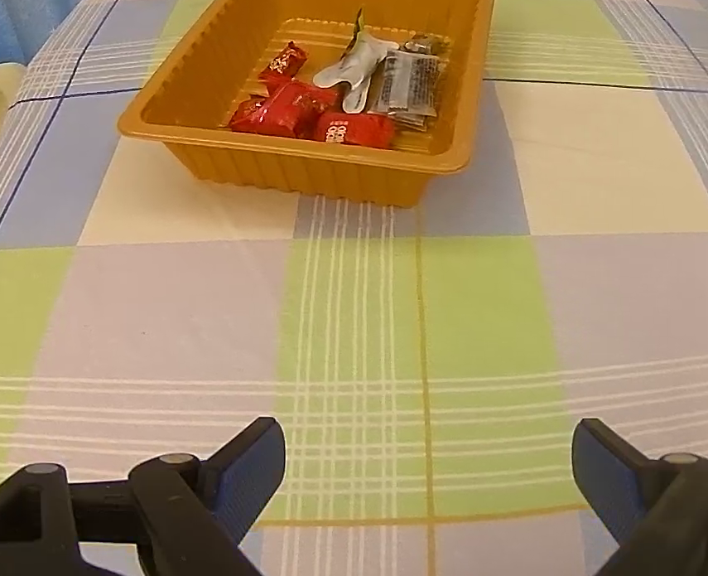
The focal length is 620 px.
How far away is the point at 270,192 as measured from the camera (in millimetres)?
398

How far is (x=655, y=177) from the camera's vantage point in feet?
1.324

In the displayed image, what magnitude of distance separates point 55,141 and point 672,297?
46.0cm

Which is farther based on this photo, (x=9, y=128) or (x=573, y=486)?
(x=9, y=128)

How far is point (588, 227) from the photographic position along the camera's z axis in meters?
0.374

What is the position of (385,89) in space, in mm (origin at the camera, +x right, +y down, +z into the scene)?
(21, -143, 430)

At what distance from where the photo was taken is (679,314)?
1.083ft

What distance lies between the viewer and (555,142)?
42.5 centimetres

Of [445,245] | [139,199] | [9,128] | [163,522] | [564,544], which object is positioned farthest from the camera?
[9,128]

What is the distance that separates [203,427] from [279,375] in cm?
4.8

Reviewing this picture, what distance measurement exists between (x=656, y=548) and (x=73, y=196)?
422mm

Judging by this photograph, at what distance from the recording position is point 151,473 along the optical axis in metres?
0.096

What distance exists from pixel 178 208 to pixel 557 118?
0.286 meters

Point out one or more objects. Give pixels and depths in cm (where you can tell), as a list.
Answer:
- checked tablecloth [611, 293]: 34.1 cm
- orange plastic tray [212, 161]

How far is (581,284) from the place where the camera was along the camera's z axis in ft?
1.137

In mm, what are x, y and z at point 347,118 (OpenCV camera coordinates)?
(-6, -113, 404)

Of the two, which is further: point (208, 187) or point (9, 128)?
point (9, 128)

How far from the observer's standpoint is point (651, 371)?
30.8 cm
